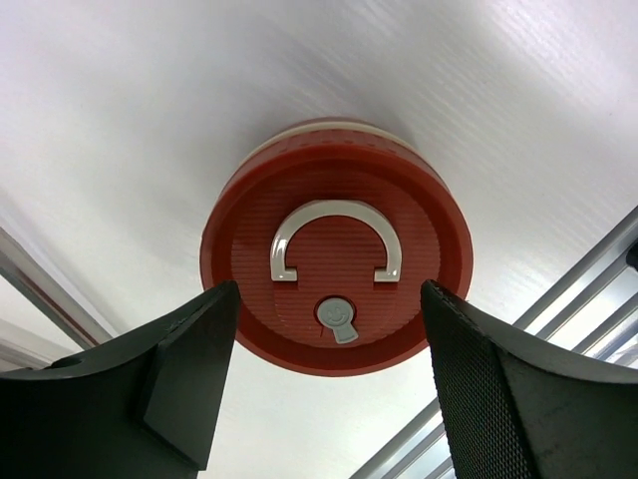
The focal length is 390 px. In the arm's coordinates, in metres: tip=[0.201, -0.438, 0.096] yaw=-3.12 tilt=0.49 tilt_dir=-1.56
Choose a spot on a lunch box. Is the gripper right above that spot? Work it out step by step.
Lunch box: pixel (336, 249)
Spot straight below the gripper: (326, 273)
Gap right in the image ≈ 0.003 m
Gap up in the image ≈ 0.011 m
Image right, in the arm's axes = (cos(yaw), sin(yaw)) = (cos(-3.12), sin(-3.12)) = (-1.000, -0.022)
Image up, in the arm's axes = (-sin(yaw), cos(yaw)) = (0.022, -1.000)
Move = gap right × image right + gap up × image up = 0.003 × (-1.000, -0.022) + 0.011 × (0.022, -1.000) = (-0.003, -0.011) m
Goal = tip + move = (0.201, -0.438) + (-0.003, -0.011) = (0.198, -0.449) m
Distance to move = √((-0.003)² + (-0.011)²) = 0.011 m
Lined up (within 0.02 m)? 0.011 < 0.02, so yes
